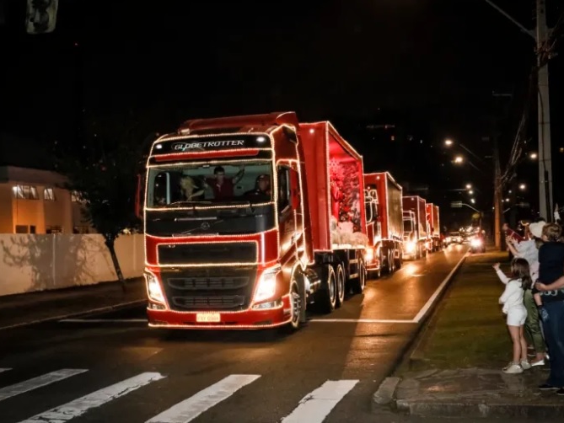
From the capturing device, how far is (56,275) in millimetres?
25297

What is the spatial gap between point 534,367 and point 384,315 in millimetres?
7522

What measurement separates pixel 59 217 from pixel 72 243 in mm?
17550

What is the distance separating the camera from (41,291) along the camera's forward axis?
24109 millimetres

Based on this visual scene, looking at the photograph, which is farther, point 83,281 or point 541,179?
point 83,281

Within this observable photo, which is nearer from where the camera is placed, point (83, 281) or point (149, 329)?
point (149, 329)

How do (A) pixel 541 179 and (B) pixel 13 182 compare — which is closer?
(A) pixel 541 179

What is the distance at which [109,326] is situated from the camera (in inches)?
627

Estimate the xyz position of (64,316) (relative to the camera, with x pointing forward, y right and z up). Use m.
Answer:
(18.07, -5.35, -2.58)

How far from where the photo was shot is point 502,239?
51500 mm

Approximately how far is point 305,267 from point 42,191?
3035 cm

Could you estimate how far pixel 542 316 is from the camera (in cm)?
799

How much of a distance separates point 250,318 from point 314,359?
1.64 metres

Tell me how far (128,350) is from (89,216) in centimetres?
1376

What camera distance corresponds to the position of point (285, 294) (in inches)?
504

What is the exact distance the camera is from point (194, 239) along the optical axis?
41.1 feet

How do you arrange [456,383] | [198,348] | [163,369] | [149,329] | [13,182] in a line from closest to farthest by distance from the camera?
[456,383] → [163,369] → [198,348] → [149,329] → [13,182]

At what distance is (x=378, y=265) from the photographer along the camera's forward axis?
2755 cm

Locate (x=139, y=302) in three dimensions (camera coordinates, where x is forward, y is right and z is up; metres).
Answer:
(21.59, -4.18, -2.68)

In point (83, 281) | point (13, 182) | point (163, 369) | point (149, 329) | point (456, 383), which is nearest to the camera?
point (456, 383)

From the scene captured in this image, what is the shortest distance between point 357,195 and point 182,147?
31.7 feet

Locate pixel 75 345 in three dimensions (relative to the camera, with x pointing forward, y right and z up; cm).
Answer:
(1316, -370, -241)

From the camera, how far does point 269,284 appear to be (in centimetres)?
1244
